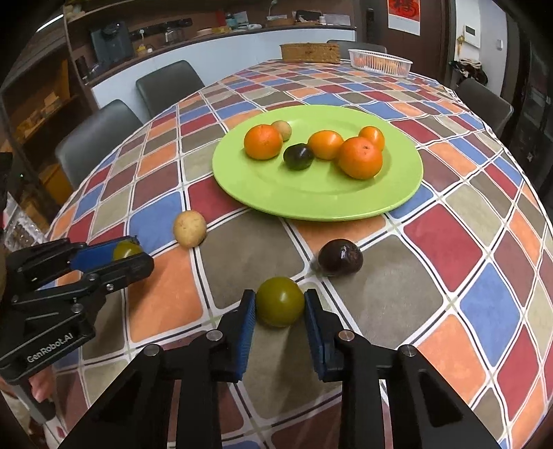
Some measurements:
1. Which way would a fan aimed from the dark wrinkled fruit near 340,257 at the tan round fruit near 189,229 push the air, left or right as seen by the camera?
A: right B: left
B
2. If a flash went off at the camera, which object would its light reach first, the dark plum near 298,157 or the dark wrinkled fruit near 340,257?
A: the dark plum B: the dark wrinkled fruit
B
3. If the aim is to nudge the tan round fruit near 189,229 so it ends up nearer the dark wrinkled fruit near 340,257, should the gripper contact the tan round fruit near 189,229 on its left or right side from the camera's perspective?
A: right B: left
B
